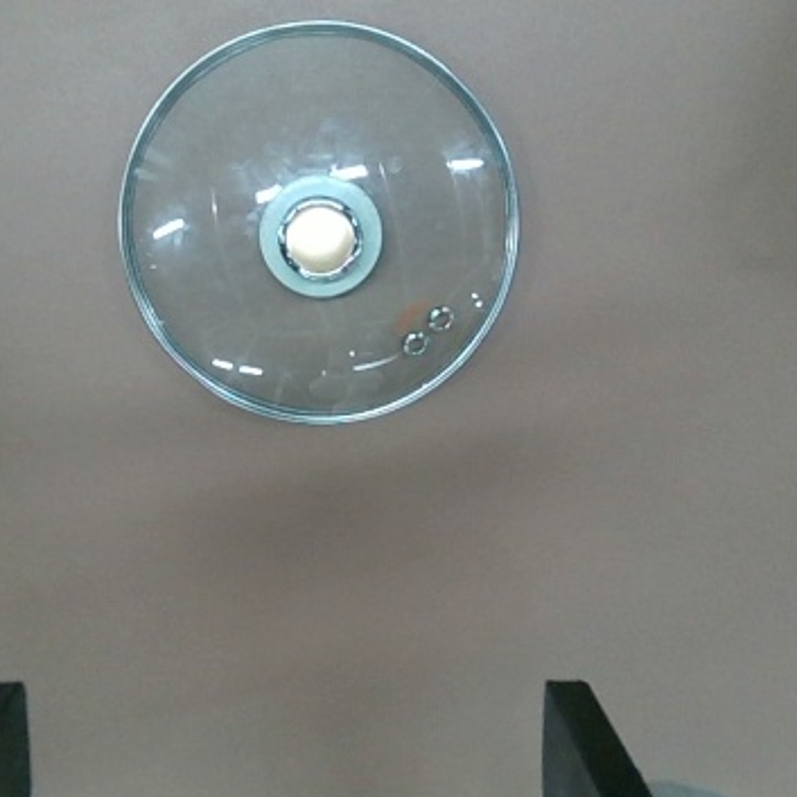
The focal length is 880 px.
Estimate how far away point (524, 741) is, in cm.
61.6
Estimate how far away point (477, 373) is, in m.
0.558
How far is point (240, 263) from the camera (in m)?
0.541
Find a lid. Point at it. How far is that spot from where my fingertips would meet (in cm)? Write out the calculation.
Where the fingertips would meet: at (288, 701), depth ~ 16.4 cm
Lid: at (319, 197), depth ~ 51.1 cm
Ahead = object depth - fingertip depth = 51.1 - 16.4 = 34.7 cm
Right of the fingertips ~ -0.4 cm
Down from the fingertips ~ -16.3 cm
Straight-line distance = sqrt(ahead**2 + right**2 + down**2) = sqrt(34.7**2 + (-0.4)**2 + (-16.3)**2) = 38.3 cm
